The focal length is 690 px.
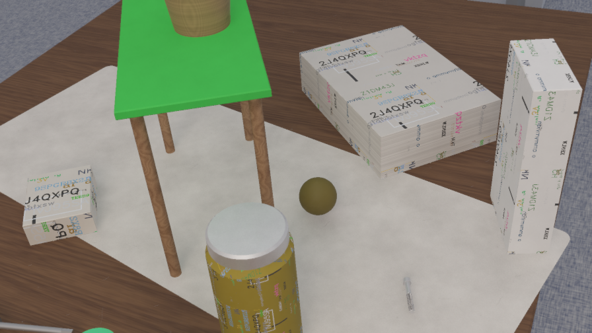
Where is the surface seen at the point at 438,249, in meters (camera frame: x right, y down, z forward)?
(0.139, 0.081, 0.674)

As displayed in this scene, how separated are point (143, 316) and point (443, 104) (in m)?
0.394

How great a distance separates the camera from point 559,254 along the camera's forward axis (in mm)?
657

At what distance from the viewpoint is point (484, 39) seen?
1.010 metres

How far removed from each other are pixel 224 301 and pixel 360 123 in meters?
0.317

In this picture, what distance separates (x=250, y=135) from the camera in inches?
33.07

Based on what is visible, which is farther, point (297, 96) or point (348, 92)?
point (297, 96)

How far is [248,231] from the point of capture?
511 mm

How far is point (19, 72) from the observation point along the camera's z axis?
3.387ft

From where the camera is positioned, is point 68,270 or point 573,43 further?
point 573,43

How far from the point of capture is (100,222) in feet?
2.436

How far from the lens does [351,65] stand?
2.815 ft

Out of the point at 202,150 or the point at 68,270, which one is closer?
the point at 68,270

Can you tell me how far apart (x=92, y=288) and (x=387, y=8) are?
2.226ft

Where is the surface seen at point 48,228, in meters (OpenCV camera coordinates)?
(-0.256, 0.064, 0.712)

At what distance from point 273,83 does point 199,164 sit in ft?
0.644

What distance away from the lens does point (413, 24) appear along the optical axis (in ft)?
3.491
